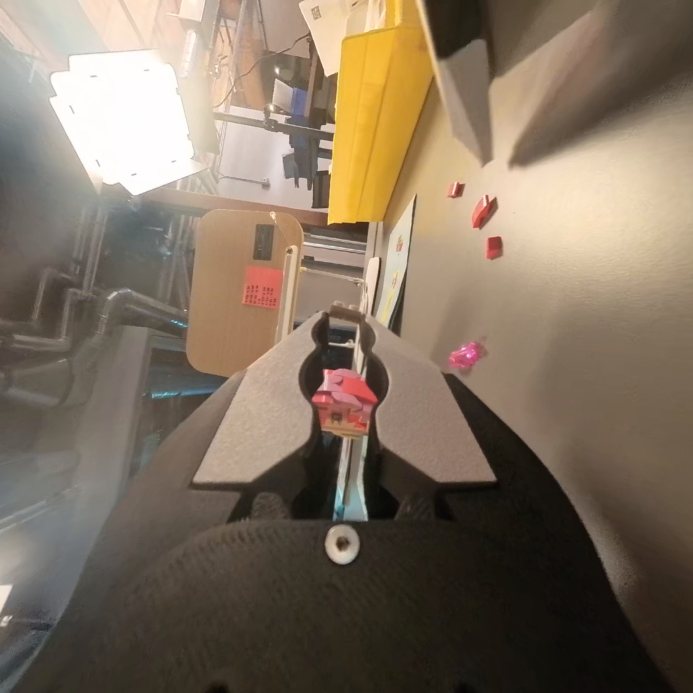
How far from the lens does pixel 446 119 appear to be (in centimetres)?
25.8

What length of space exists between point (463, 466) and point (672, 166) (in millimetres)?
93

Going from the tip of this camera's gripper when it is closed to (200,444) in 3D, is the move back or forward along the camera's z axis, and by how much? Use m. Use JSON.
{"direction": "back", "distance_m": 0.081}

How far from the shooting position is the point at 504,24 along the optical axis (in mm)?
97

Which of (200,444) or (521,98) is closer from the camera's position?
(200,444)

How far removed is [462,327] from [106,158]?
92.5 centimetres

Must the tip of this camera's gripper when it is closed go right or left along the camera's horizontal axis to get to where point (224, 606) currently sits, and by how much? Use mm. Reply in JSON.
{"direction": "left", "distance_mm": 18}

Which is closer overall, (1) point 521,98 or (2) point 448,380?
(2) point 448,380

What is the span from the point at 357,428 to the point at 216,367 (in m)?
0.482

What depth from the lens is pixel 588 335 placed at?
9.2 cm

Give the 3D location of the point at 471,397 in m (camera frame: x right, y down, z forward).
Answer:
(0.037, 0.015, 0.086)

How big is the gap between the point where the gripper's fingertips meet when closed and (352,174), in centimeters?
37.3

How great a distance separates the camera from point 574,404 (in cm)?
9.4

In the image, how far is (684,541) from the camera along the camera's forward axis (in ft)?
0.206

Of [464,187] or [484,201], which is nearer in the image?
[484,201]

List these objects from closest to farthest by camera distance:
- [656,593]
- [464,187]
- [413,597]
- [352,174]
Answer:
[413,597], [656,593], [464,187], [352,174]

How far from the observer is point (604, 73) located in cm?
9.9

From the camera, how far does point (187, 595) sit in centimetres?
4.4

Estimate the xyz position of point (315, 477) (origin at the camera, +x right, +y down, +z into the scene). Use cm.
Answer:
(-0.8, 3.5, 7.7)

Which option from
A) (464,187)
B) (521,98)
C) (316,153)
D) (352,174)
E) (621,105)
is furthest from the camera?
(316,153)

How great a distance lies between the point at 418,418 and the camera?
80 mm

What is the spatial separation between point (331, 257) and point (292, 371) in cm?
455.8

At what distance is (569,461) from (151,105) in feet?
3.419

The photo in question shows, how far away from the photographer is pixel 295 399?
0.279 feet

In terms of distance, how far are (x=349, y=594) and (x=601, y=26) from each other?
0.185 metres

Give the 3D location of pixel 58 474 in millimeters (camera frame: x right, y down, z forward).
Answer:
(-2422, 1080, 2446)

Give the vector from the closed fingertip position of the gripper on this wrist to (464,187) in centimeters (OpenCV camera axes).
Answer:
(8.1, -9.4, 4.7)
